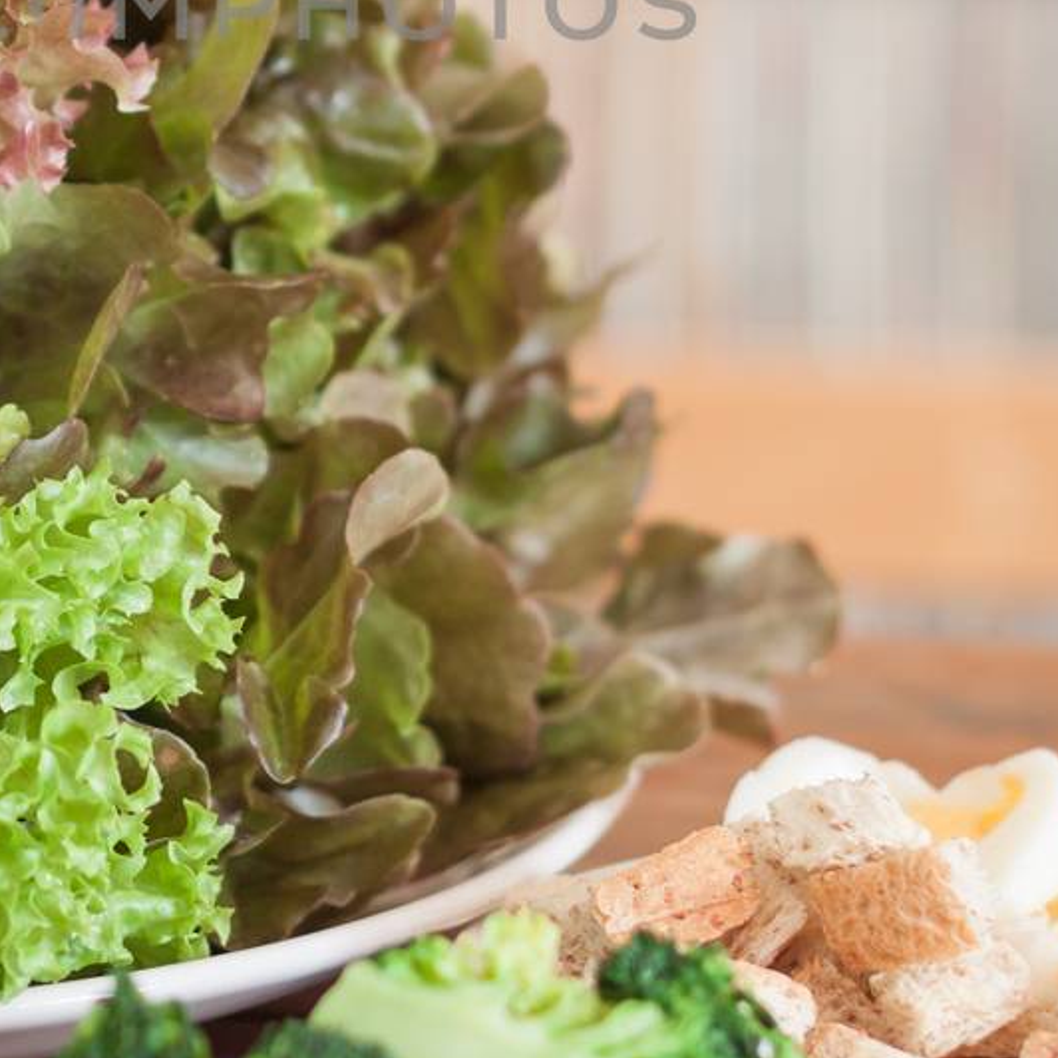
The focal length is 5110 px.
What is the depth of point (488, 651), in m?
0.696
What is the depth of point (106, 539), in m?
0.609
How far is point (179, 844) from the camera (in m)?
0.618
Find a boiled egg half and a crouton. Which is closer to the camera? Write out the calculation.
Boiled egg half: pixel (965, 806), depth ≈ 66.8 cm
Crouton: pixel (901, 905), depth ≈ 59.3 cm
Comparison: 59.3 < 66.8
Answer: crouton
